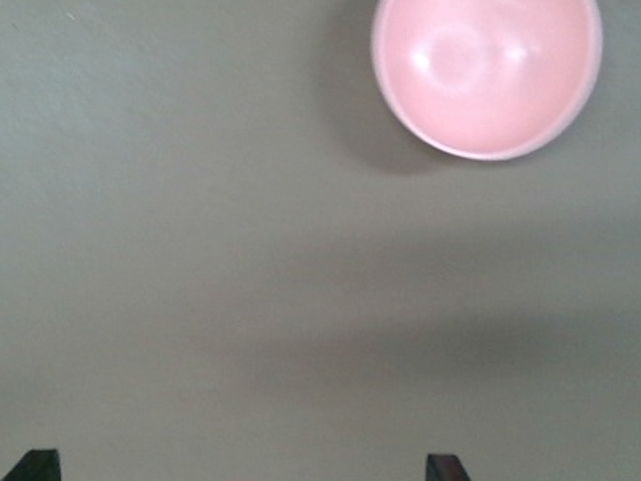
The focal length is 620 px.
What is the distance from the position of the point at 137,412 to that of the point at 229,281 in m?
0.121

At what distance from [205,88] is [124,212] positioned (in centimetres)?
10.3

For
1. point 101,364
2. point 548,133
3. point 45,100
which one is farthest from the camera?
point 101,364

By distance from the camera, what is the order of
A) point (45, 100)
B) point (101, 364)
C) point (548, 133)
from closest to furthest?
point (548, 133), point (45, 100), point (101, 364)

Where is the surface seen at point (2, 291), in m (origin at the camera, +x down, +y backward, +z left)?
(0.036, -0.432, 0.228)

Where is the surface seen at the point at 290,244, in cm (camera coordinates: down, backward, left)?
(0.3, -44.0, 2.2)

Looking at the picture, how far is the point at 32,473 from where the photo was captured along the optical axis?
0.132 m

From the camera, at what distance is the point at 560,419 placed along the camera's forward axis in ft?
1.542

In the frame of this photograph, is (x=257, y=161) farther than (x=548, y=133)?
Yes

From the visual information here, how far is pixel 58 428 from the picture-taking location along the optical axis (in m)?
0.448

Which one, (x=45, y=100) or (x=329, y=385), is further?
(x=329, y=385)

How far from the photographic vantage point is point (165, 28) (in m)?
0.414

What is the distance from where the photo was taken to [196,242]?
43.6 centimetres

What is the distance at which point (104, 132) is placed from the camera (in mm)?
421

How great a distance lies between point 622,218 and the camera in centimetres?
45.2

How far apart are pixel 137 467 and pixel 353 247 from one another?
230 millimetres

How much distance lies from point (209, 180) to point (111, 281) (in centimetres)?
10.1

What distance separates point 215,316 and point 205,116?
14.2 centimetres

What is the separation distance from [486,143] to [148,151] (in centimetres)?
22.7

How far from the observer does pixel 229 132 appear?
1.399 ft

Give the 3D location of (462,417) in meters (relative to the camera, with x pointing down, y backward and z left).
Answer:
(0.132, -0.465, -0.105)

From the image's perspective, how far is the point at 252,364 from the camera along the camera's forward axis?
1.476 feet

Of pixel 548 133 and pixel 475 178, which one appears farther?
pixel 475 178
